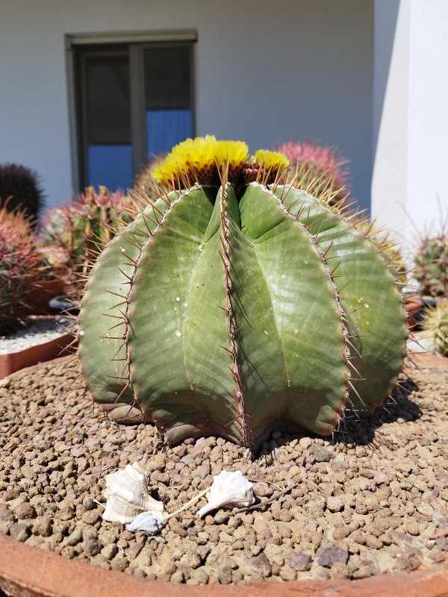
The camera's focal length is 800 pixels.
depth reading for the cactus crown at (238, 305) ... 673 mm
the white spiral shell at (128, 495) distance from viewpoint ... 637 mm
distance the white spiral shell at (128, 495) to the cactus crown at (238, 305) ... 178 mm
depth reading for the spot at pixel (431, 460) ... 716 mm
true distance the spot at pixel (262, 207) to the spot at pixel (337, 230) ... 72 mm
the spot at pixel (262, 207) depth estimate ... 714 mm
lens-to-spot at pixel (430, 463) distance ... 712 mm
the spot at pixel (337, 230) observed depth ... 725 mm
